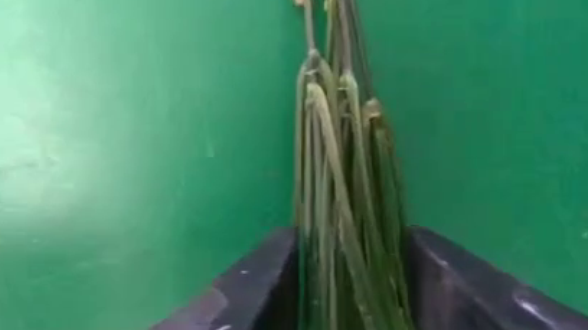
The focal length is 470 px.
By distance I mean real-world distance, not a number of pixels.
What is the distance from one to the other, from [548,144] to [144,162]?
11.2cm

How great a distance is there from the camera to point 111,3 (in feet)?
0.354

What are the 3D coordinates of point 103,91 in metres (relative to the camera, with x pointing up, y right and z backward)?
(0.017, -0.044, -0.108)

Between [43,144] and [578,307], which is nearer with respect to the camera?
[43,144]

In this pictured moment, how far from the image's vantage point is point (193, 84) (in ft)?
0.368

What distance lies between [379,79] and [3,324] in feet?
0.347

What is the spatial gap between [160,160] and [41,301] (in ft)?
0.135

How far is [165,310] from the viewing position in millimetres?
111

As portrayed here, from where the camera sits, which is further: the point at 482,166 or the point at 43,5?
the point at 482,166

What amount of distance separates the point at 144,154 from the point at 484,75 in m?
0.093

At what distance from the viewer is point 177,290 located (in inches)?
4.41

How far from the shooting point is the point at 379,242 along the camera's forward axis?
105 mm

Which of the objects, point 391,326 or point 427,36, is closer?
point 391,326

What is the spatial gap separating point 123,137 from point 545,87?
0.382 ft

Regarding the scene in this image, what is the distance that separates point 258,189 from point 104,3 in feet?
0.183

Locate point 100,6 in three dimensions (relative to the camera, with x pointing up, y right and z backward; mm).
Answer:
(36, -44, -107)

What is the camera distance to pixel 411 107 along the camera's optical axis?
0.124m

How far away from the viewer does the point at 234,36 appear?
4.49 inches

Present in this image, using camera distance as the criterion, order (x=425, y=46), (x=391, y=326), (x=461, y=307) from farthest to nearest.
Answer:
(x=425, y=46), (x=391, y=326), (x=461, y=307)

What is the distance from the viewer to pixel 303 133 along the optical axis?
4.36 inches

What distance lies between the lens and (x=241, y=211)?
0.377 feet

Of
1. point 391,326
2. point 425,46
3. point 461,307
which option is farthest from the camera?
point 425,46

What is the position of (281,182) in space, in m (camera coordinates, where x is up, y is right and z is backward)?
(-0.004, -0.003, -0.117)
